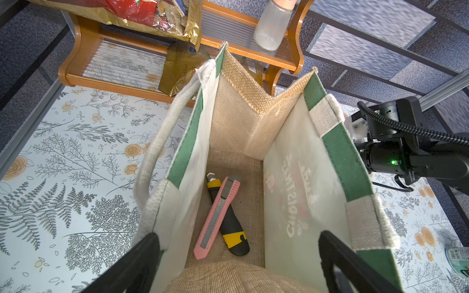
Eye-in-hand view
| the black-and-yellow knife distance to camera (inches) | 11.6 |
| the white strap handle distance to camera (inches) | 6.0 |
| left/right shift for the white strap handle (inches) | left: 1.4 |
| Wrist camera up/down from the gripper axis toward the white strap handle | up |
